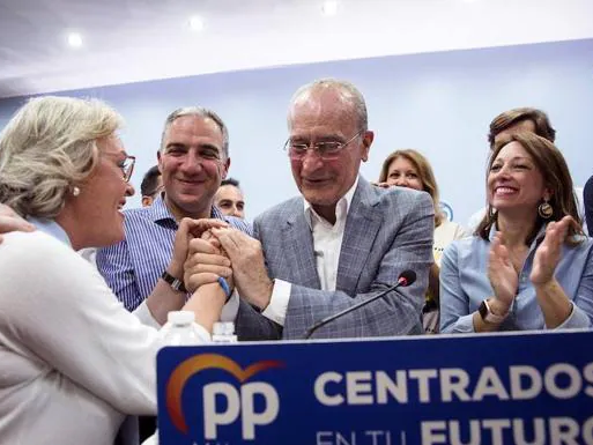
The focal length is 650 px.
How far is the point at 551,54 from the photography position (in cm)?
543

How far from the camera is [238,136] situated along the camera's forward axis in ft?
19.1

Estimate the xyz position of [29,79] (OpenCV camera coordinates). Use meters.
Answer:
(-2.53, -1.36, 6.07)

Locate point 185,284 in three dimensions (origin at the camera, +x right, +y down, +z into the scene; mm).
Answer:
(-298, 167, 1733)

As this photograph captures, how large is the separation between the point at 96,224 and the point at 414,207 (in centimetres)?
85

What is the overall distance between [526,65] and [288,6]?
2.08m

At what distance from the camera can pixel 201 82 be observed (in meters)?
6.02

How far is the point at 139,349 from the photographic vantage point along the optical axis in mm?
1195

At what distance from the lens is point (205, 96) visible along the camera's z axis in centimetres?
601

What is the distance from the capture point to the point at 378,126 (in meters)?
5.62

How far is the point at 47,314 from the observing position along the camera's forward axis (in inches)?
44.4

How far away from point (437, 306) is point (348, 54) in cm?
356

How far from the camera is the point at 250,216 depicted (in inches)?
227

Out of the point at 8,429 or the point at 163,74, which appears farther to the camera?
the point at 163,74

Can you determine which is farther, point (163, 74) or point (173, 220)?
point (163, 74)

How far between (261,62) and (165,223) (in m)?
3.97

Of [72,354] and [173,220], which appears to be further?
[173,220]

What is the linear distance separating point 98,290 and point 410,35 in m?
4.66

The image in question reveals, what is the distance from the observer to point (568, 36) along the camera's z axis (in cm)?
539

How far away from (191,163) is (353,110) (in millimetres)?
599

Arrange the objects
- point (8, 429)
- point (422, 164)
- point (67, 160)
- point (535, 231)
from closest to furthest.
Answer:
point (8, 429) < point (67, 160) < point (535, 231) < point (422, 164)

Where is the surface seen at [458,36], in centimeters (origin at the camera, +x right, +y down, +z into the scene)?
(132, -152, 536)

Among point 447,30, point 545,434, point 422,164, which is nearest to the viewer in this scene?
point 545,434
